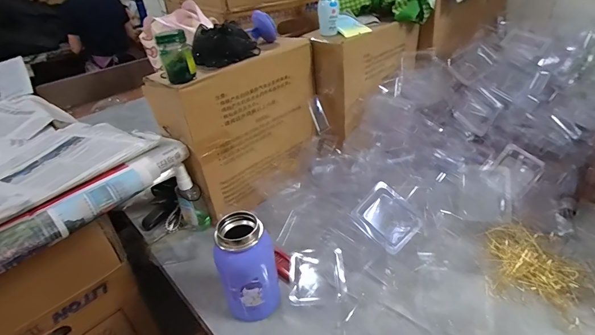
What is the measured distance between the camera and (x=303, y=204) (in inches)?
23.48

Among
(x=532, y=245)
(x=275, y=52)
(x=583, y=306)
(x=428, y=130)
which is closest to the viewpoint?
(x=583, y=306)

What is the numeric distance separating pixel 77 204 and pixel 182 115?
18.4 centimetres

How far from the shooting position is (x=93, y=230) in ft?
1.724

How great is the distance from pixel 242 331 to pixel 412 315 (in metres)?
0.228

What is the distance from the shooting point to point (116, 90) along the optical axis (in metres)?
1.512

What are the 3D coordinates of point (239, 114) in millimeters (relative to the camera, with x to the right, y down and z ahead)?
(-99, -89, 571)

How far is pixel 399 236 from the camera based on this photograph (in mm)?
521

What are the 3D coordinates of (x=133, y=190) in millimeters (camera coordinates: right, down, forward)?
(-242, 34, 495)

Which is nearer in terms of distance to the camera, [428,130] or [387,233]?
[387,233]

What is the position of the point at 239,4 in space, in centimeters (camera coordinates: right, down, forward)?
(-12.9, -36.3, 75.0)

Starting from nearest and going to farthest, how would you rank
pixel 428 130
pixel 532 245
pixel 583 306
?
pixel 583 306 < pixel 532 245 < pixel 428 130

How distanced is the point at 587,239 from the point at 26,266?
0.833m

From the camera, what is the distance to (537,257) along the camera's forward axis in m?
0.463

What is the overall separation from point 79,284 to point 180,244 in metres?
0.161

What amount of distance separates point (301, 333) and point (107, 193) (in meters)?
0.321

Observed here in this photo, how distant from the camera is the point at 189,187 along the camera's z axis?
580 mm

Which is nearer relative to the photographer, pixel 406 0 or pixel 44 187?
pixel 44 187

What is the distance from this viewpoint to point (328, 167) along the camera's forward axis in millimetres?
682

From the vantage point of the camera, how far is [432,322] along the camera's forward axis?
1.416ft

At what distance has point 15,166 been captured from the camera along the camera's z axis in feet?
1.831

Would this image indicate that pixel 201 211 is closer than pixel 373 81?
Yes

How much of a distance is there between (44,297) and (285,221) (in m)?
0.382
